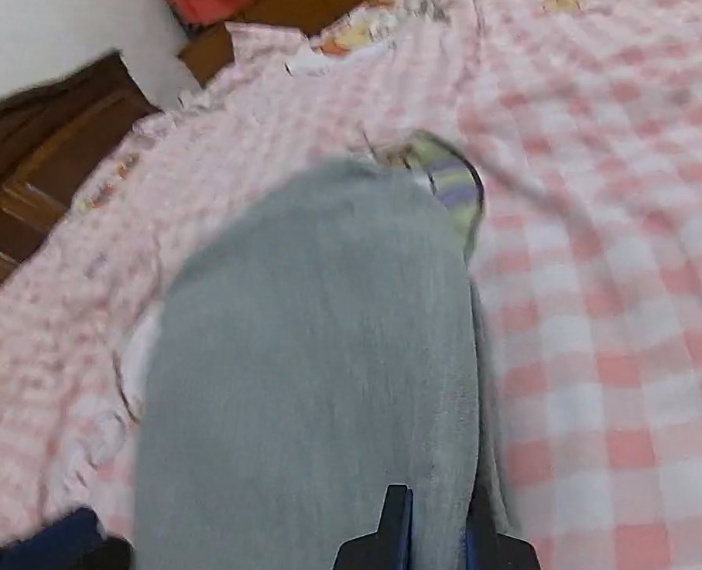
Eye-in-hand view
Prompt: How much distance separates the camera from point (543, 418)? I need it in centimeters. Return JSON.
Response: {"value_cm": 15}

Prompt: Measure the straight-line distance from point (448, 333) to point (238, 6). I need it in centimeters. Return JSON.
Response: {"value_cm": 254}

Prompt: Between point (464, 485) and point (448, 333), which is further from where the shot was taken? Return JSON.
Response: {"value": "point (448, 333)"}

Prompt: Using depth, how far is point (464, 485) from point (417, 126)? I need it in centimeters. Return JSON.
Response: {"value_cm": 33}

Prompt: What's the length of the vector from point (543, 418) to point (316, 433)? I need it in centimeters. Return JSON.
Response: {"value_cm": 8}

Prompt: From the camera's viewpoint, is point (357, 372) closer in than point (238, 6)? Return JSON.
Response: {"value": true}

